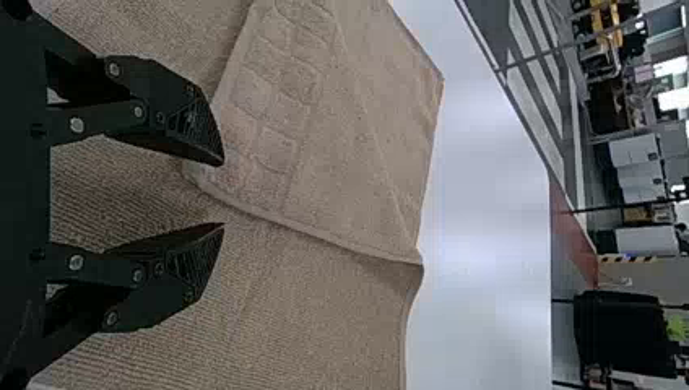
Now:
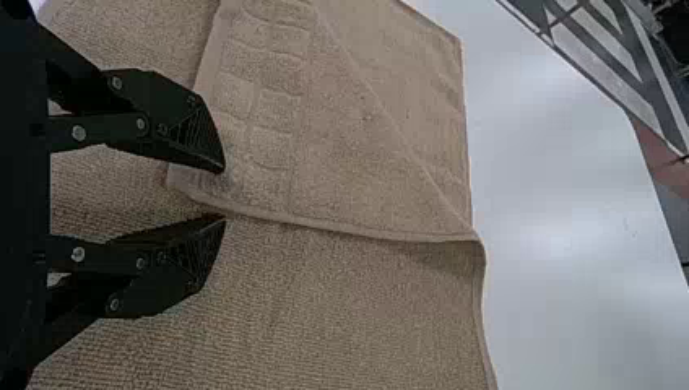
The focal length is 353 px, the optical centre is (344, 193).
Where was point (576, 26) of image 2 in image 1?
[528, 76]
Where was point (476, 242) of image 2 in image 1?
[419, 266]
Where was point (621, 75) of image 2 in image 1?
[549, 128]
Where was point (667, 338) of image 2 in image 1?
[527, 361]
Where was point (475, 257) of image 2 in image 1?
[414, 277]
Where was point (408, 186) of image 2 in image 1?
[378, 206]
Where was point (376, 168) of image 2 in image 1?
[356, 185]
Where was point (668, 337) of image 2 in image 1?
[528, 360]
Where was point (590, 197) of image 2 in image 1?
[506, 239]
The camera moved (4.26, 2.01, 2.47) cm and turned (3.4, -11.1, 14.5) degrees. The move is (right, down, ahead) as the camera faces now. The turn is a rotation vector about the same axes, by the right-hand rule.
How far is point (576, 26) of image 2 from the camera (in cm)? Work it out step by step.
Same point in image 1: (528, 76)
Lens distortion: small
Corrected for the turn = (528, 76) rotated by (-3.4, 11.1, -14.5) degrees = (581, 31)
Shift in x = 581 - 576 = 5 px, too small to triangulate
Depth by eye: about 390.8 cm
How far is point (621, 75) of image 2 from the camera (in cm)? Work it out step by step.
Same point in image 1: (549, 128)
Lens distortion: small
Corrected for the turn = (549, 128) rotated by (-3.4, 11.1, -14.5) degrees = (624, 77)
Shift in x = 624 - 621 = 3 px, too small to triangulate
Depth by eye: about 419.4 cm
